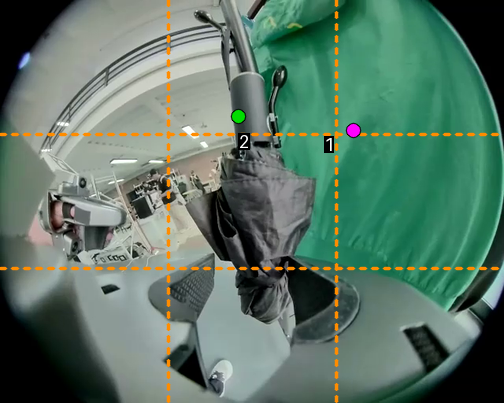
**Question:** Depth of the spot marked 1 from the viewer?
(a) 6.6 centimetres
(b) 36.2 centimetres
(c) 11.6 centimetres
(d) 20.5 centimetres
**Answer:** c

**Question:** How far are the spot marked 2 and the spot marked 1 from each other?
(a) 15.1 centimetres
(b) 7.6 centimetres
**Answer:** a

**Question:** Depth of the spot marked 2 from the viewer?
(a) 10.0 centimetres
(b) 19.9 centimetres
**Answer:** a

